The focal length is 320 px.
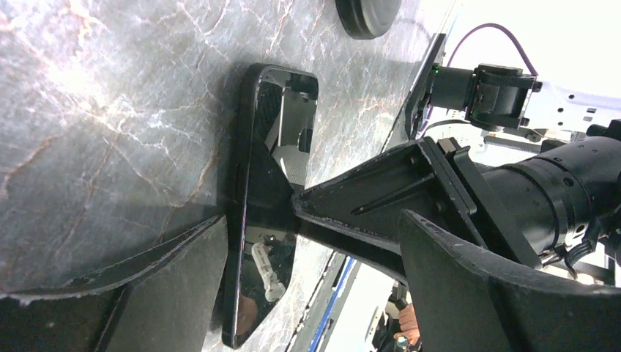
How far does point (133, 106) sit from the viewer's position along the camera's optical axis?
9.8 cm

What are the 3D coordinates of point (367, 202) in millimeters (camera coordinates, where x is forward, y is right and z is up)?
(180, 29, -15)

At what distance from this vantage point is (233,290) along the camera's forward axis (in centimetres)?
15.8

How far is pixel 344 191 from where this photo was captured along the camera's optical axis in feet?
0.603

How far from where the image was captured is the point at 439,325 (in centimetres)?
9.3

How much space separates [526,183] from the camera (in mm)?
181

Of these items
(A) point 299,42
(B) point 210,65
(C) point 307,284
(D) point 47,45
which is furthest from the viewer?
(C) point 307,284

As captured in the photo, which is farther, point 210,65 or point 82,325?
point 210,65

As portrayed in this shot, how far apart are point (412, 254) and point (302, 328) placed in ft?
0.704

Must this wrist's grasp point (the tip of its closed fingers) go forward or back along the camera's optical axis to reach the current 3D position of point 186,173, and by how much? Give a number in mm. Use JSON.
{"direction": "back", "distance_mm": 25}

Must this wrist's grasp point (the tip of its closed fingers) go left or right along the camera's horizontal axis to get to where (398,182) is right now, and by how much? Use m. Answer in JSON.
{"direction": "right", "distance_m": 0.050}

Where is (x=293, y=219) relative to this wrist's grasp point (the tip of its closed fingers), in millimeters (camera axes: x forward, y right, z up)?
(45, -12, -7)

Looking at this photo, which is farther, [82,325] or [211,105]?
[211,105]

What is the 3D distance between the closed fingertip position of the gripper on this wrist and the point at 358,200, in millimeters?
41

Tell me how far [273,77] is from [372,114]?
18.9cm

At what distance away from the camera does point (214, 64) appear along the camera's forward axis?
12.3 cm

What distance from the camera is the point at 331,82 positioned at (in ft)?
0.711

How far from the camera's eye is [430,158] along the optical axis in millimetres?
174

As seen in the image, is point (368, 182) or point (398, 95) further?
point (398, 95)

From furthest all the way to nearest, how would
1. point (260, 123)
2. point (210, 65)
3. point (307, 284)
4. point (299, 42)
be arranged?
1. point (307, 284)
2. point (299, 42)
3. point (260, 123)
4. point (210, 65)

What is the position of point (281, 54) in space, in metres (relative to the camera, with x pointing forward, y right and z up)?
(0.159, -0.017, 0.062)

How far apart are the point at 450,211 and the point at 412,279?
62 millimetres

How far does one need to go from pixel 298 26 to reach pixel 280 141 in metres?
0.061

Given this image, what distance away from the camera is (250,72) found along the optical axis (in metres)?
0.138

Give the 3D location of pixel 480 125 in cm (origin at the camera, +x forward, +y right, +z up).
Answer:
(46.2, 24.1, 7.5)

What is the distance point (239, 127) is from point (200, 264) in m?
0.062
